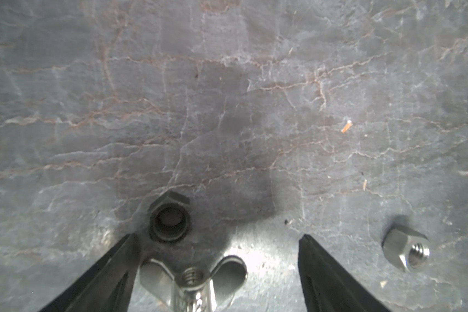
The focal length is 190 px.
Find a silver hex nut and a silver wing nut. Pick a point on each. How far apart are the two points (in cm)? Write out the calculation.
Silver hex nut: pixel (407, 250), depth ≈ 11.9 cm
Silver wing nut: pixel (192, 279), depth ≈ 9.5 cm
Gap across the image ≈ 13.5 cm
Depth gap = 11.9 − 9.5 = 2.4 cm
Total distance = √(gap across the image² + depth gap²) = √(13.5² + 2.4²) = 13.7 cm
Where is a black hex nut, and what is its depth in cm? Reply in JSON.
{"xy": [169, 220], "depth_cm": 9.3}
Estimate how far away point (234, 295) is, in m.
0.111
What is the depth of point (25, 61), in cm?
8.3
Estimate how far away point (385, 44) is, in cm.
11.8
